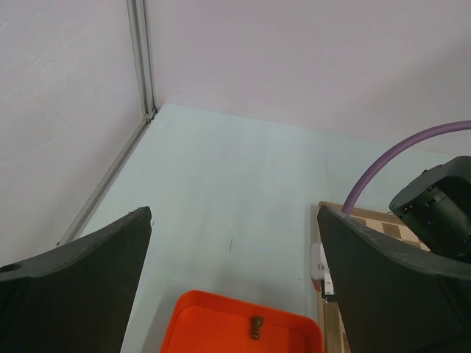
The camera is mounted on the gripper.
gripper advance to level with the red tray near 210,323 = 0.014 metres
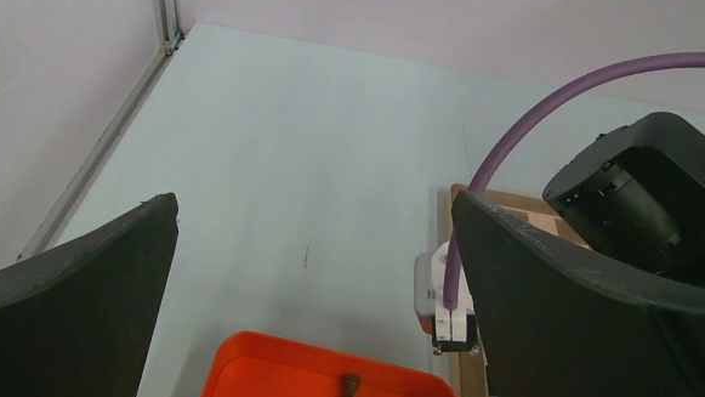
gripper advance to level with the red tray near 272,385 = 0.014 metres
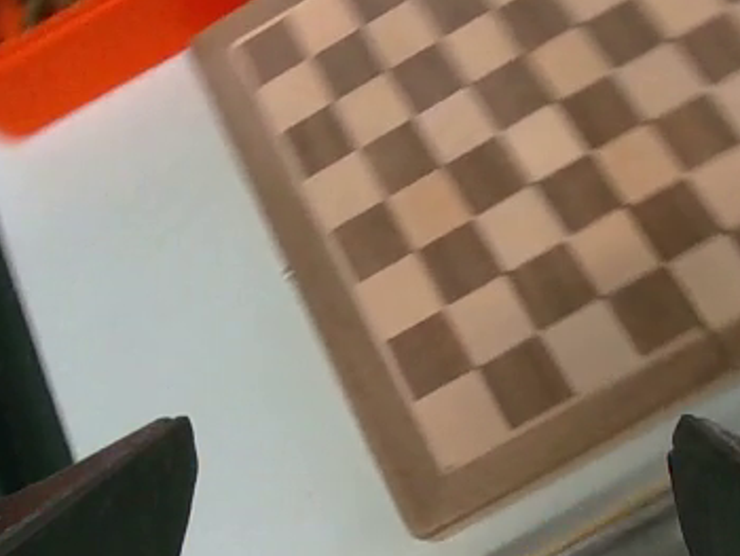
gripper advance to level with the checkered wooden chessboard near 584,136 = 0.219 metres
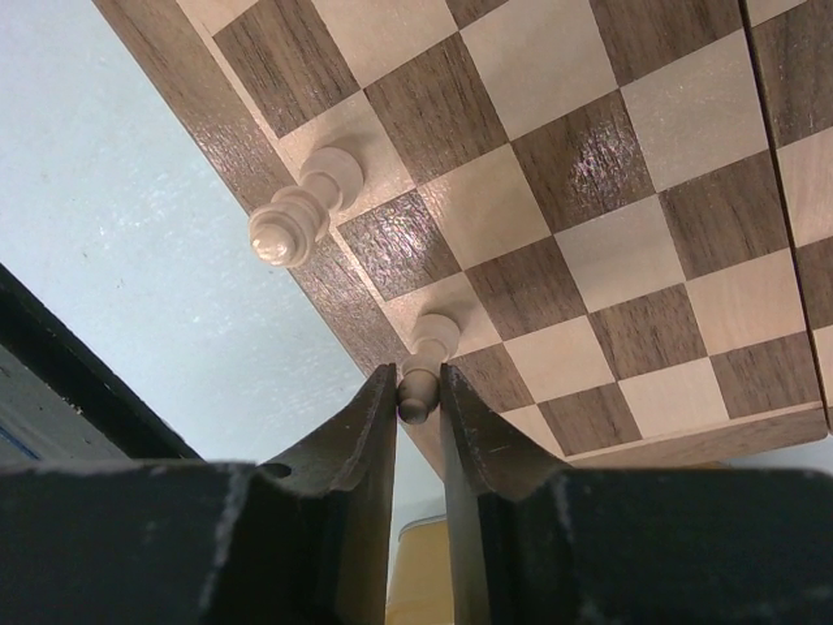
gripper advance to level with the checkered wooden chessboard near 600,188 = 0.035 metres
